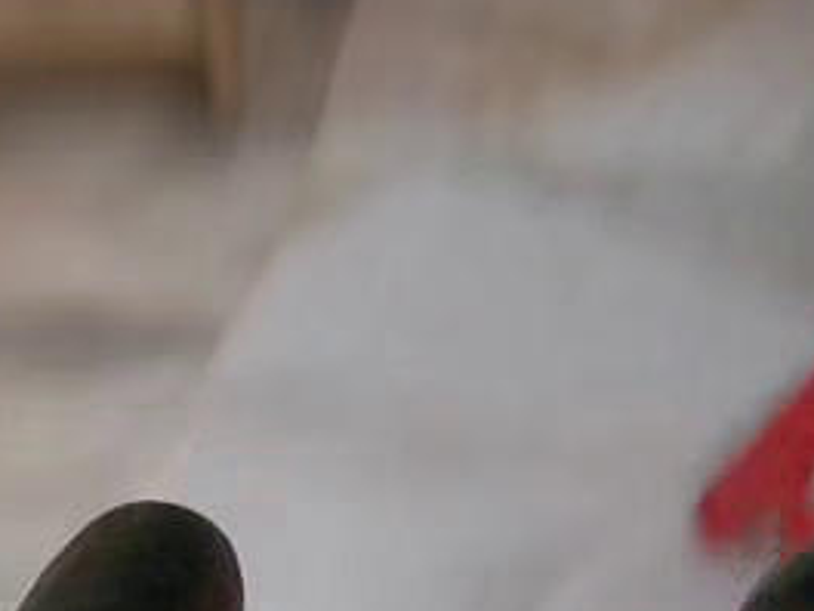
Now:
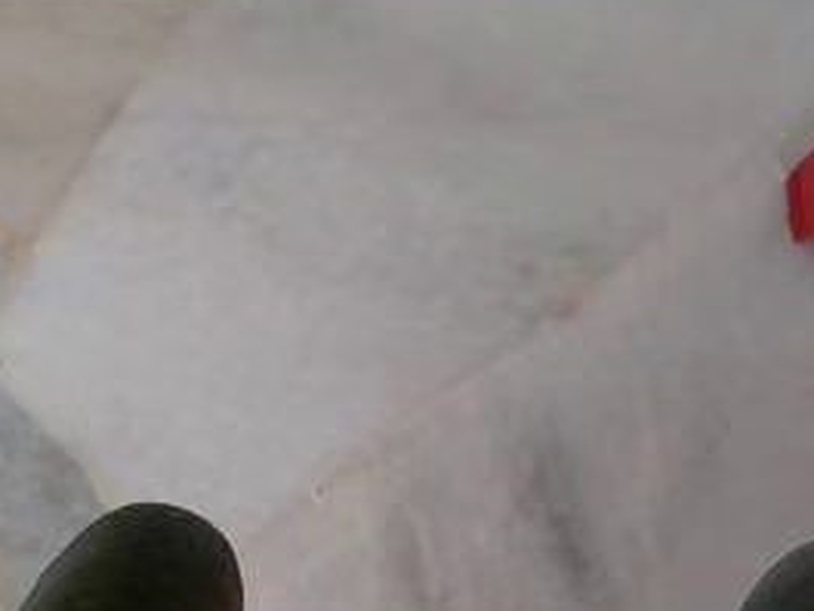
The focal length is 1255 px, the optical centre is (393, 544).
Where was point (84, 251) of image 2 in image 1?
hidden
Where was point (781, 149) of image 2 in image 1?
[691, 476]
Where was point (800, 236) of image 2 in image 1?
[713, 542]
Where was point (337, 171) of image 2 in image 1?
[314, 514]
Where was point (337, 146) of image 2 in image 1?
[313, 495]
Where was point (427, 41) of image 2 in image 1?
[383, 410]
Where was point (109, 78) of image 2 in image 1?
[117, 450]
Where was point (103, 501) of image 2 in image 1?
out of view
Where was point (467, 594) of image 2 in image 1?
out of view
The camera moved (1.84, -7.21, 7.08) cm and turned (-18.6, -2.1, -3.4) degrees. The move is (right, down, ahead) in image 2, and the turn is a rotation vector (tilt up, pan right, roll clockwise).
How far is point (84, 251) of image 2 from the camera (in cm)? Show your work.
Match in image 1: hidden, so can't triangulate
Depth ≈ 68.4 cm
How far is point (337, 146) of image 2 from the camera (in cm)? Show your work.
Match in image 1: (313, 495)
Lens distortion: small
Corrected for the turn = (313, 495) rotated by (18.6, 2.1, 3.4) degrees = (372, 63)
Parallax in y = 63 − 146 = -83 px
Pixels from centre = 63 − 544 = -481 px
Depth = (focal length × move down − pixels from centre × move ahead) ÷ parallax = (1255 × (-7.21) − (-481) × 7.08) ÷ (-83) = (-9048.55 − (-3405.48)) ÷ (-83) = -5643.07 ÷ (-83) = 68.0 cm
